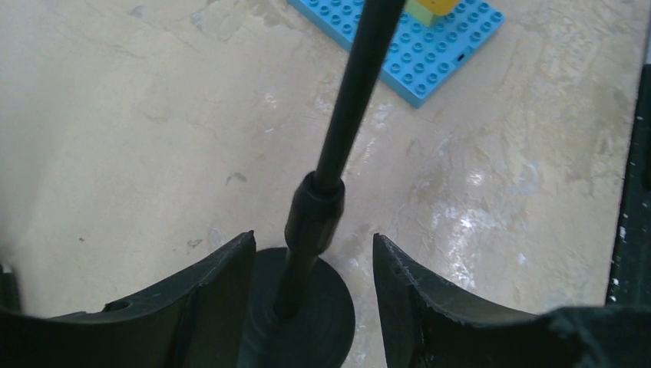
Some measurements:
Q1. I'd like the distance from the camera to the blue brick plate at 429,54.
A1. 12.4 inches

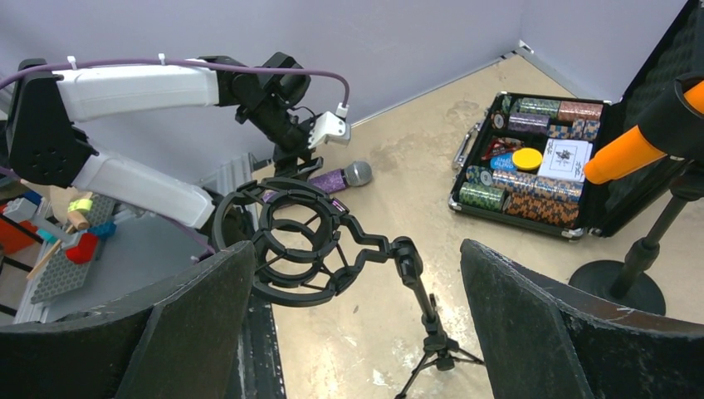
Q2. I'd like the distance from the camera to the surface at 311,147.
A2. 24.8 inches

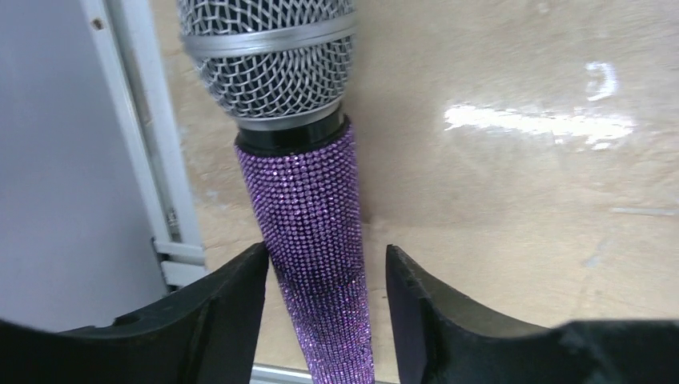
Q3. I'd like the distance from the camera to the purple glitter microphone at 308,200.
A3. 4.3 inches

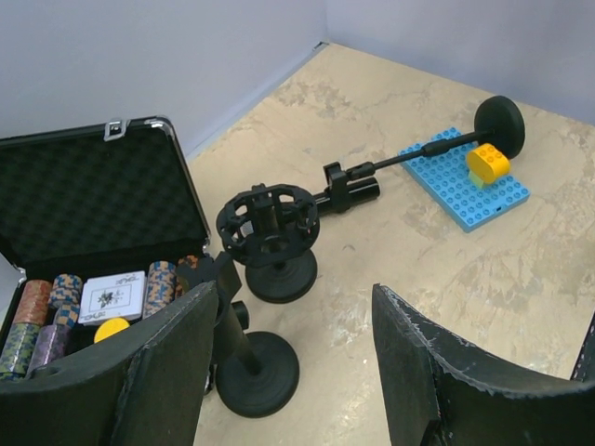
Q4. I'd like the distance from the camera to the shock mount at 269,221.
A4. 17.3 inches

